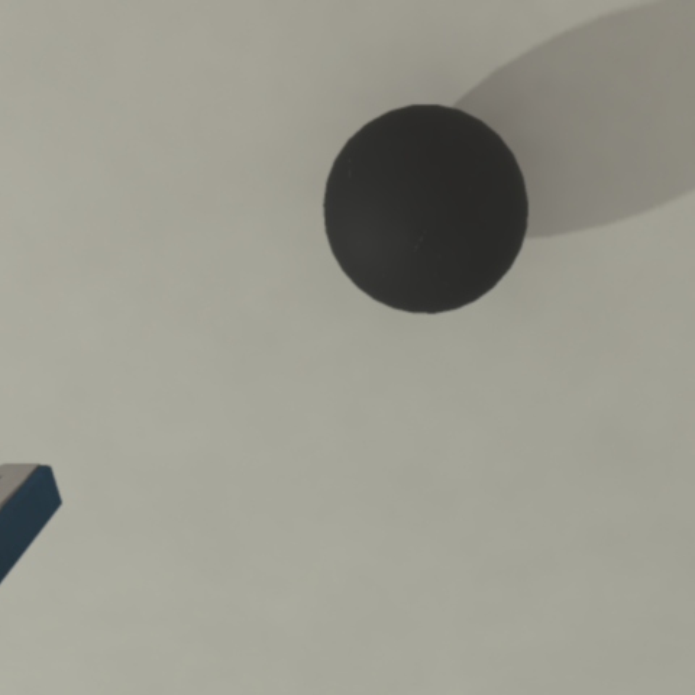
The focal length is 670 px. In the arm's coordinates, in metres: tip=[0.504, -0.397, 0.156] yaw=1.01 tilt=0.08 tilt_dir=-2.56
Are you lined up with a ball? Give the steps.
Ball: pixel (426, 209)
Where the gripper would land: (466, 255)
Offset right in the picture ≈ -0.011 m
Offset up in the picture ≈ 0.014 m
Picture right, in the arm's axes = (cos(yaw), sin(yaw)) = (cos(1.01), sin(1.01)) = (0.532, 0.847)
Picture up, in the arm's axes = (-sin(yaw), cos(yaw)) = (-0.847, 0.532)
Move = offset right · picture right + offset up · picture up = -0.011 · (0.532, 0.847) + 0.014 · (-0.847, 0.532) = (-0.018, -0.002) m
Target = tip + move = (0.504, -0.397) + (-0.018, -0.002) = (0.486, -0.399) m
Distance to move = √((-0.018)² + (-0.002)²) = 0.018 m
Lined up (within 0.02 m)? 0.018 < 0.02, so yes
